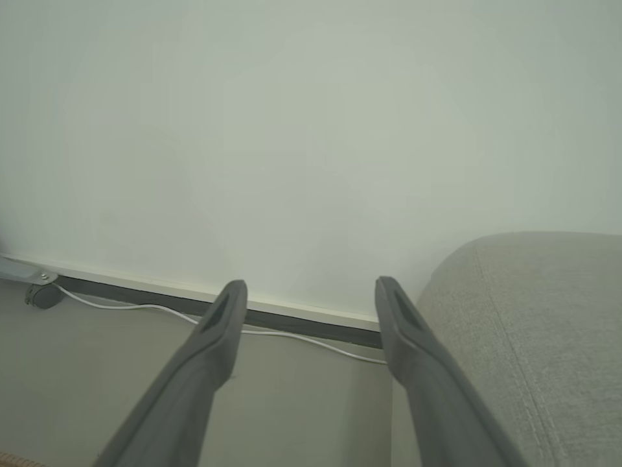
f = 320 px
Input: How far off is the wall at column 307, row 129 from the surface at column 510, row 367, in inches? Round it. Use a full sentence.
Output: The segment joining the surface at column 510, row 367 and the wall at column 307, row 129 has a length of 15in.
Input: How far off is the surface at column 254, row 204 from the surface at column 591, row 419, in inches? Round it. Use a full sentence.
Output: The segment joining the surface at column 591, row 419 and the surface at column 254, row 204 has a length of 19in.
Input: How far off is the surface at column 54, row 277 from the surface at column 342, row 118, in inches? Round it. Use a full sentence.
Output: The segment joining the surface at column 342, row 118 and the surface at column 54, row 277 has a length of 29in.
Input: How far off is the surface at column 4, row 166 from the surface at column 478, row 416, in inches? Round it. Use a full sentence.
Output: The segment joining the surface at column 478, row 416 and the surface at column 4, row 166 has a length of 35in.
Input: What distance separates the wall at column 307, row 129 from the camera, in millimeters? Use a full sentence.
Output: The distance from the camera to the wall at column 307, row 129 is 473mm.
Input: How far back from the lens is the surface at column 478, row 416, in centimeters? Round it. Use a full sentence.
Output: From the lens, the surface at column 478, row 416 is about 6cm away.
